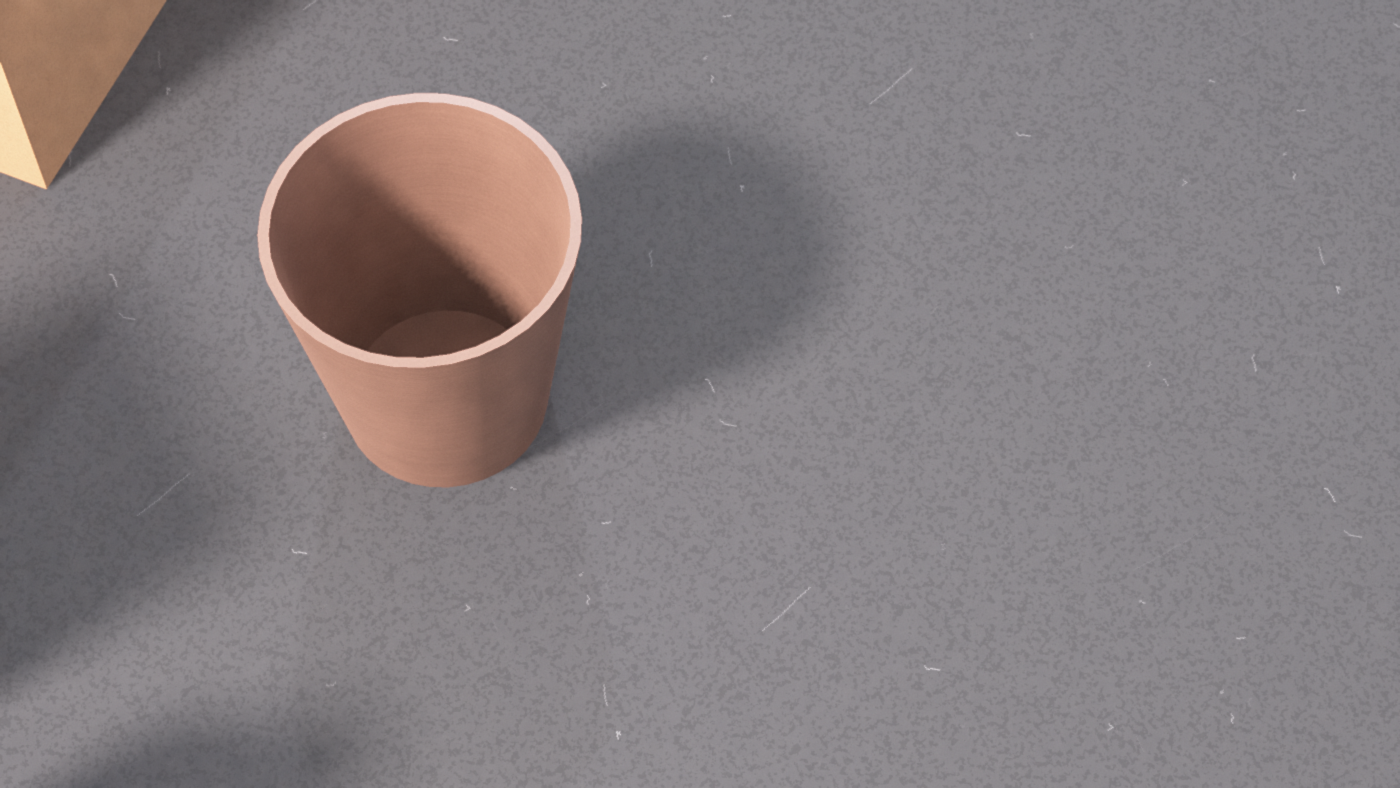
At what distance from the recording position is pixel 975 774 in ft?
2.63

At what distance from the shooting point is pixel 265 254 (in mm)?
769

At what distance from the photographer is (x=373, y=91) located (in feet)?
3.00

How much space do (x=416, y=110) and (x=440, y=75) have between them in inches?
4.87

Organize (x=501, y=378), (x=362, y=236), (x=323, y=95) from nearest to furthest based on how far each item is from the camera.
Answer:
(x=501, y=378) → (x=362, y=236) → (x=323, y=95)

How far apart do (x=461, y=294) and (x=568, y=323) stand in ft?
0.12

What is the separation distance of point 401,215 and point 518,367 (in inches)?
3.09

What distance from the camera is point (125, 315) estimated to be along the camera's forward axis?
873 millimetres

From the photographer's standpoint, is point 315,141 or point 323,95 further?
point 323,95

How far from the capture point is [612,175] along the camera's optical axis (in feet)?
2.95

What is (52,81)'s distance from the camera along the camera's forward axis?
87.2 centimetres

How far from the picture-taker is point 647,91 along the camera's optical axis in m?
0.92

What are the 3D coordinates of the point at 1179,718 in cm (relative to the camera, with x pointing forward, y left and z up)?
(81.1, -13.9, -9.4)

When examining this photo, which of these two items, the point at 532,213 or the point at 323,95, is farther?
the point at 323,95

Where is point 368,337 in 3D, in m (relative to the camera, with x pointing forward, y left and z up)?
(0.860, 0.102, 0.017)

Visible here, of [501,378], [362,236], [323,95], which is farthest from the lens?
[323,95]

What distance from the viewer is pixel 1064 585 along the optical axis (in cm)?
83.1

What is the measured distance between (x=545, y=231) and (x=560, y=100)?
0.12 m

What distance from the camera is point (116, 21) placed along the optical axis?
0.90 metres

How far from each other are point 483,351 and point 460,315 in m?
0.12

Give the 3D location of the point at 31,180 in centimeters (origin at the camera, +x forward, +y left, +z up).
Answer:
(89.5, 21.4, 6.8)

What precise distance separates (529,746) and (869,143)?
23.3 centimetres
